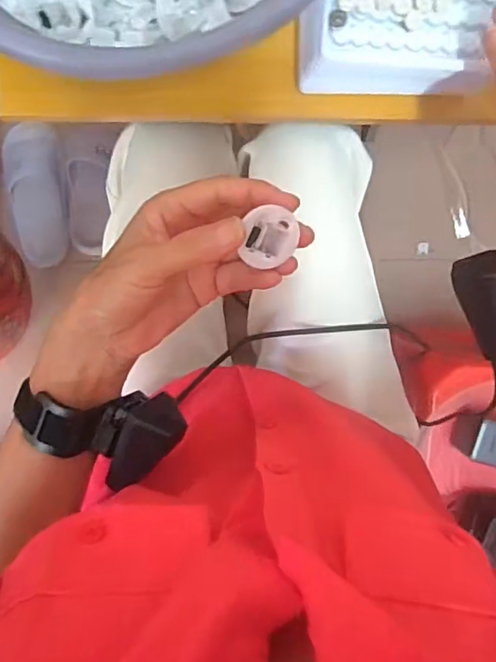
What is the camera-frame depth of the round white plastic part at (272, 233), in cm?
27.7
